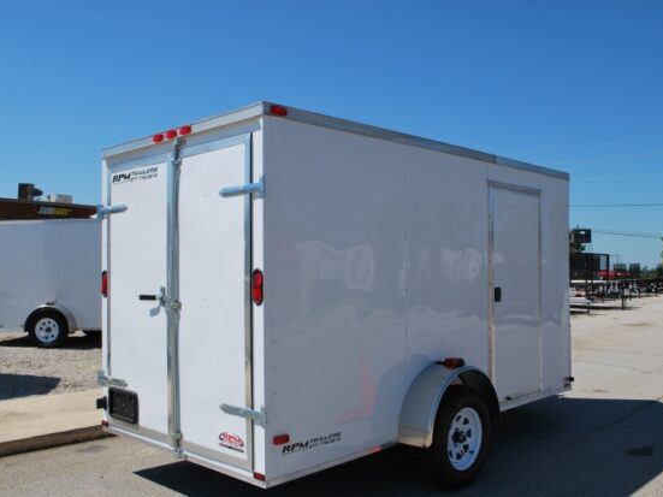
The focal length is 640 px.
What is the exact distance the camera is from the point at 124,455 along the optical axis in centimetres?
597

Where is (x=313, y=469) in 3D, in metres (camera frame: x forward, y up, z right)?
(4.21, -1.46, -0.12)

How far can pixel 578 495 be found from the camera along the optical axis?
4903mm

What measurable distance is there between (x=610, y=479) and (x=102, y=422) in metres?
4.24

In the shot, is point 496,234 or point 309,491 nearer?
point 309,491

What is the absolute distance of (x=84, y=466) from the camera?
5.65 meters

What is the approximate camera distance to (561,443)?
643 cm

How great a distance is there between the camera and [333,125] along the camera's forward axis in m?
4.40

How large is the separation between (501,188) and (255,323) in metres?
3.01

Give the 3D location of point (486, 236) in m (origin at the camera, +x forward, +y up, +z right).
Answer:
(5.76, 0.11, 1.41)

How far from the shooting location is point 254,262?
4030 millimetres

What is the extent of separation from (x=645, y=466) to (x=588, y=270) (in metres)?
23.0

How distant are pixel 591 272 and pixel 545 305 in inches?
916

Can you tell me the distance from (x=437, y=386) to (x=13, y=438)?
4092 mm

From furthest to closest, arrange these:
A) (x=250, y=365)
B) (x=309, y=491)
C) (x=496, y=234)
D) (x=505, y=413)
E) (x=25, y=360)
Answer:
(x=25, y=360) > (x=505, y=413) > (x=496, y=234) > (x=309, y=491) > (x=250, y=365)

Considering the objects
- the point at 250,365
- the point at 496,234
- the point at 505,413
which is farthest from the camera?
the point at 505,413

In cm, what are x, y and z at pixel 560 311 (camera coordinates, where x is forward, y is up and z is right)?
(681, -67, 245)

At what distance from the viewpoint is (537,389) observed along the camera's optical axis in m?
6.39

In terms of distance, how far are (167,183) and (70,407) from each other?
158 inches

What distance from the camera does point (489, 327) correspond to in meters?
5.78

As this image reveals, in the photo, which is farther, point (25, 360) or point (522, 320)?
point (25, 360)

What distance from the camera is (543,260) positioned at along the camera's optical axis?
21.4ft

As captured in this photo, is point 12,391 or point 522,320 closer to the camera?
point 522,320
